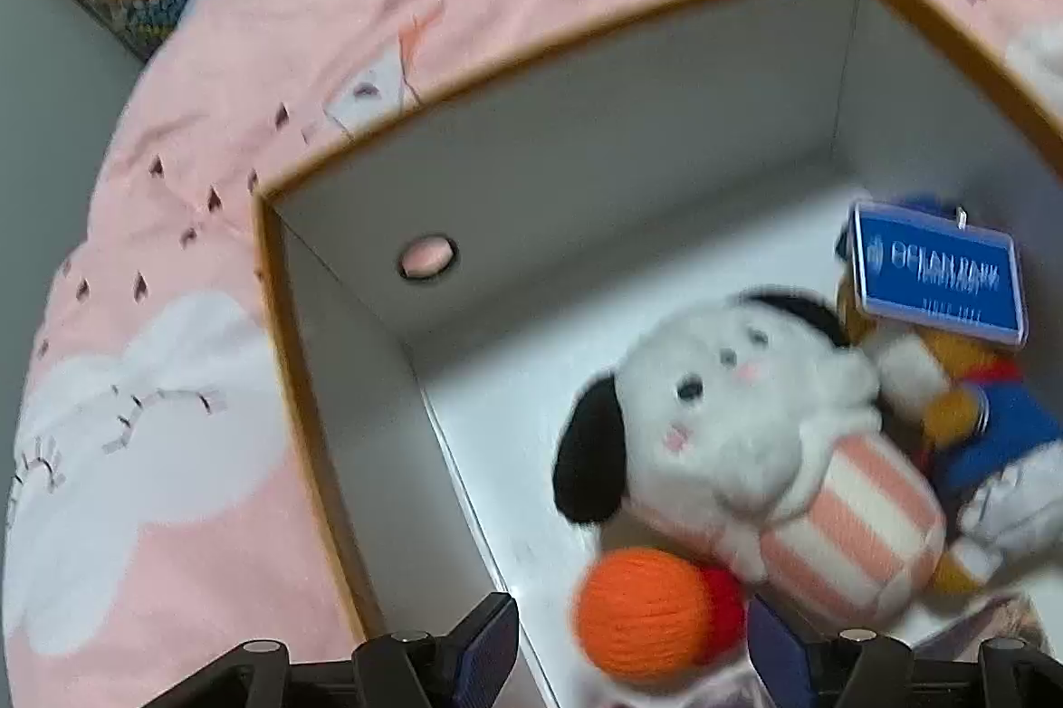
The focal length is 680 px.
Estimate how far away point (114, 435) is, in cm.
21.1
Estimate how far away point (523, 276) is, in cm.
26.5
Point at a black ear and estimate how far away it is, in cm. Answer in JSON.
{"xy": [592, 444], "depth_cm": 19.2}
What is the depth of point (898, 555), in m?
0.174
